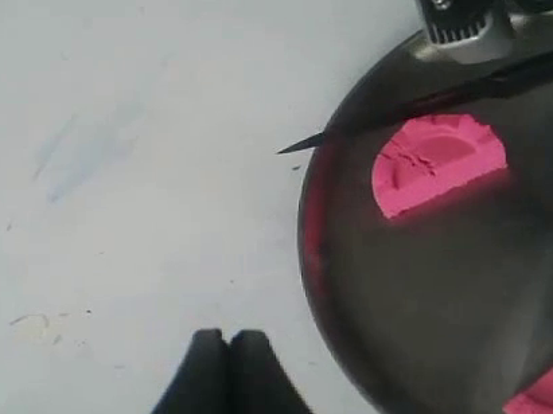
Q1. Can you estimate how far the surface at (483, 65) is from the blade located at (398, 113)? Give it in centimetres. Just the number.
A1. 5.2

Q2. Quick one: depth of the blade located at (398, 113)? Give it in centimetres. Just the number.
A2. 37.9

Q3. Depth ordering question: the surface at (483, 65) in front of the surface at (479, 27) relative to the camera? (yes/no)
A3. No.

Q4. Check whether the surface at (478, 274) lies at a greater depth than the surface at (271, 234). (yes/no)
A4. No.

